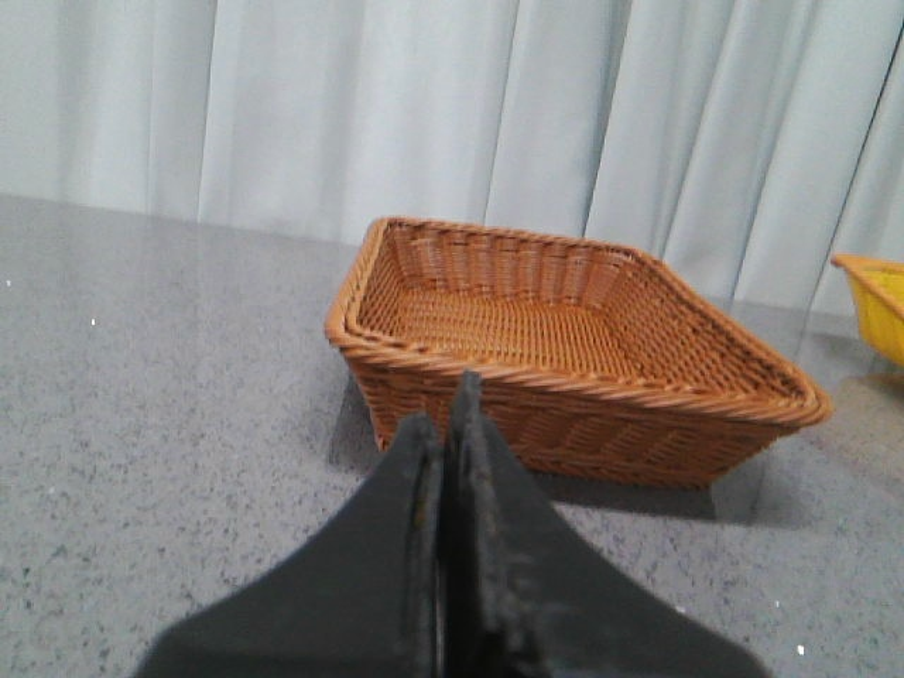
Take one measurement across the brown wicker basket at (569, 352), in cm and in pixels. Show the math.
True span: about 23.7 cm
Edges: (326, 321), (821, 392)
Apparent span = sqrt((821 - 326)^2 + (392 - 321)^2) = 500 px
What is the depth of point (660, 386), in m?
0.309
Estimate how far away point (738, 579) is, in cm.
29.3
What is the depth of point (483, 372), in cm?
29.5
